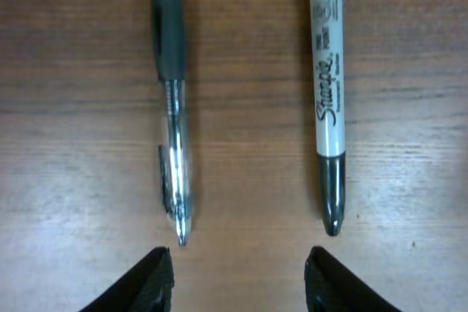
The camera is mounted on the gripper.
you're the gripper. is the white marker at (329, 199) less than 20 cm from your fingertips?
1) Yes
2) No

1

